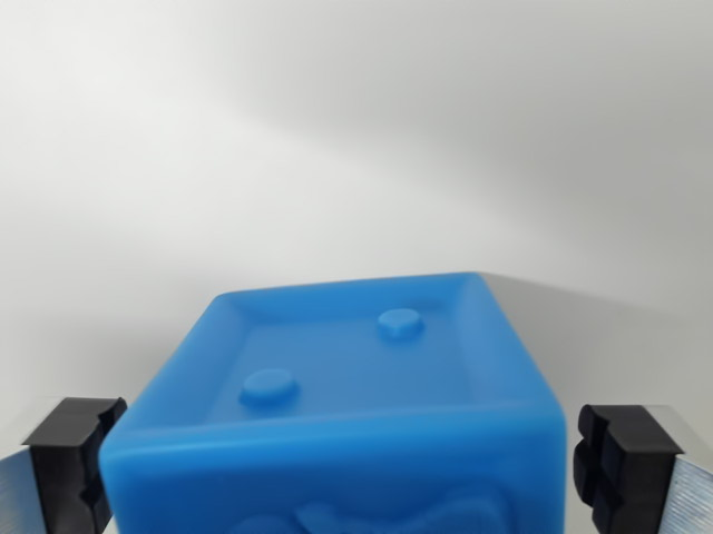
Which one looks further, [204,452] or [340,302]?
[340,302]

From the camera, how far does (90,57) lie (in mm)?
101

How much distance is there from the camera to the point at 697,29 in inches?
3.92

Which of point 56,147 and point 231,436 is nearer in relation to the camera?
point 231,436

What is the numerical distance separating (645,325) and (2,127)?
0.129 metres

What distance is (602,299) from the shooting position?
11.3cm

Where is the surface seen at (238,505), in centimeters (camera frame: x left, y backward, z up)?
(1.5, -6.9, -2.9)

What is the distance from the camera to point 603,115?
103 mm

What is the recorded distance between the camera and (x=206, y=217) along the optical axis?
109mm

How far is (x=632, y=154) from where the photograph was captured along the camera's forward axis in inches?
4.15

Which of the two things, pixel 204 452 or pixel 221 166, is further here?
pixel 221 166

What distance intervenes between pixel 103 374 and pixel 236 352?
4.4cm

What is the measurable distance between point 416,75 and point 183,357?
0.206 ft

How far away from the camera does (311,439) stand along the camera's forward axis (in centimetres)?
6.7

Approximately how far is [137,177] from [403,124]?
5.1 cm

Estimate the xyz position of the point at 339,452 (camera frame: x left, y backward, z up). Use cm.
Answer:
(0.3, -6.7, -2.2)

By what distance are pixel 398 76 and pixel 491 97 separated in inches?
0.68

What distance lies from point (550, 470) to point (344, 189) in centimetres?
6.1

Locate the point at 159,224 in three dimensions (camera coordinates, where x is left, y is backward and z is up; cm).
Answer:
(3.9, -10.9, 0.9)

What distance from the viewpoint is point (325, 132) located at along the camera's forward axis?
0.342ft

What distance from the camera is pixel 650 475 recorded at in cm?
8.8
